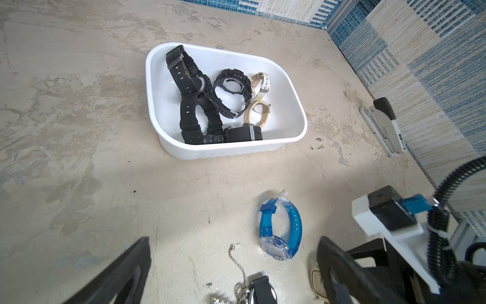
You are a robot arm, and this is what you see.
The end effector points straight at the blue watch seen at <282, 249> after shifting 6.0cm right and 11.5cm down.
To reach the white tub seen at <286, 127>, the hand has to go right.
Moving straight along its axis, the tool tip reaches the level of the blue watch seen at <282, 249> after 7.3cm.
The camera's distance to the white tub seen at <286, 127> comes out to 32.9cm.
